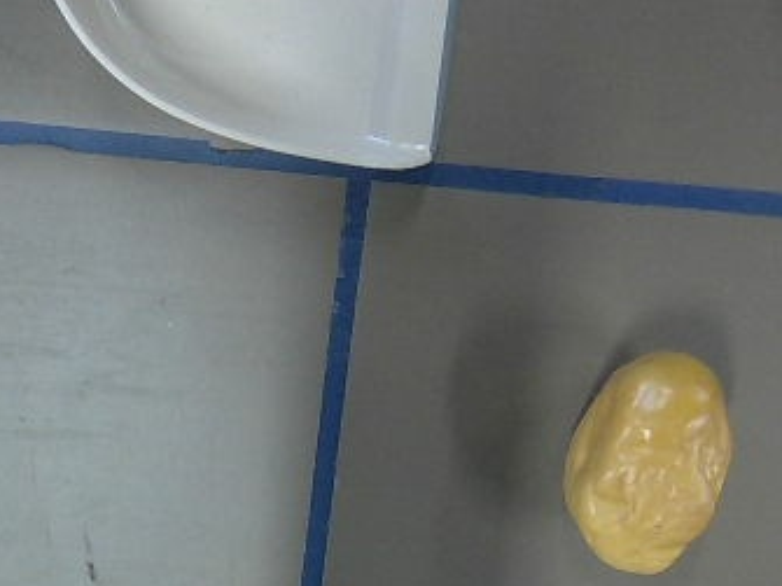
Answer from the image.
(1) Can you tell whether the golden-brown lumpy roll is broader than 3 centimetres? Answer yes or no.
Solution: Yes
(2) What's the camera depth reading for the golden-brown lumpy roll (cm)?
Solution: 44.1 centimetres
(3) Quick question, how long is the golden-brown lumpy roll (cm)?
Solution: 9.3 centimetres
